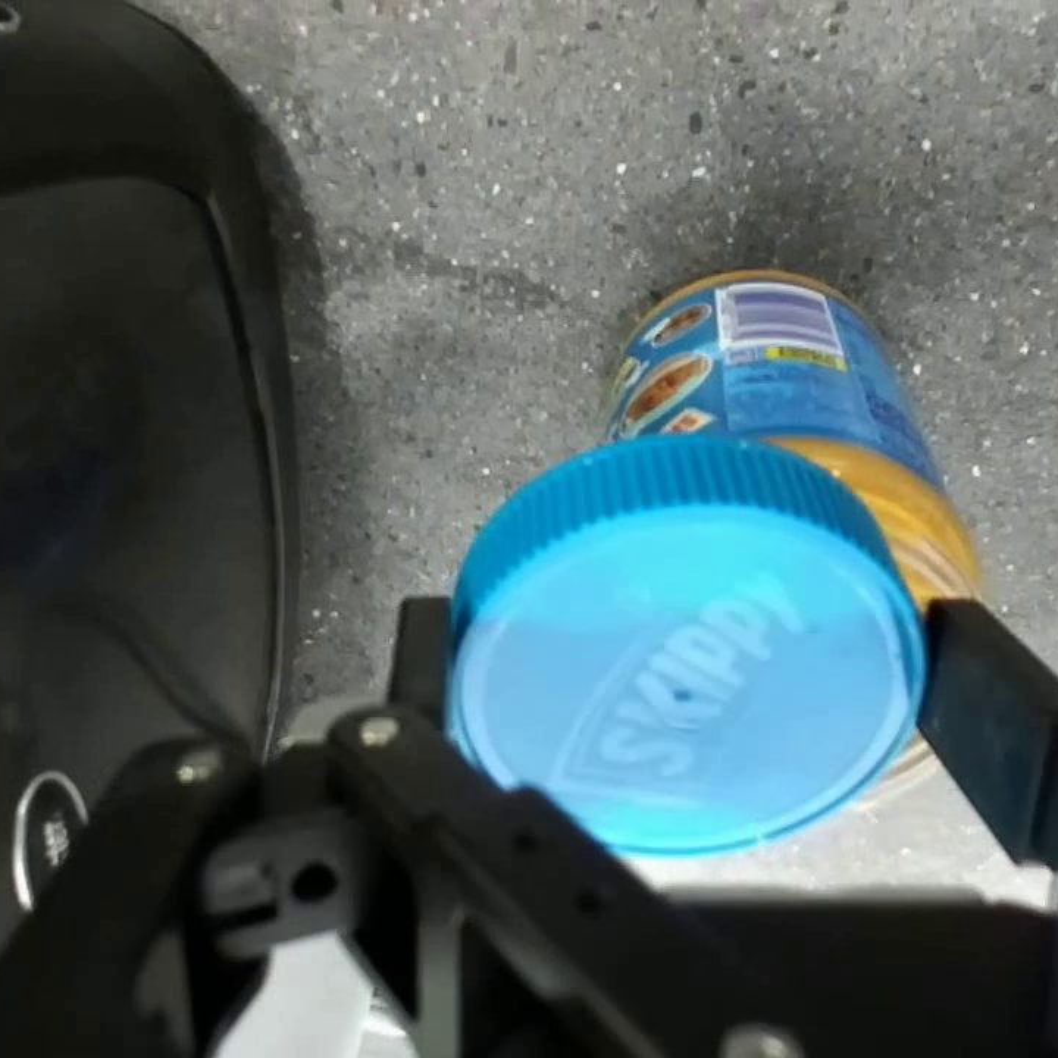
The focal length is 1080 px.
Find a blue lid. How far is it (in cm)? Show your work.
Pixel: (688, 678)
Endpoints: (686, 435), (686, 854)
Span in the image = 854 − 435 = 419 px
Actual span ≈ 6.7 cm
Depth = focal length × actual span ÷ span in the image = 1080 × 6.7 ÷ 419 = 17.3 cm
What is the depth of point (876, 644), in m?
0.15
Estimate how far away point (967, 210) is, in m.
0.26
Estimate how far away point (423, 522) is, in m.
0.33
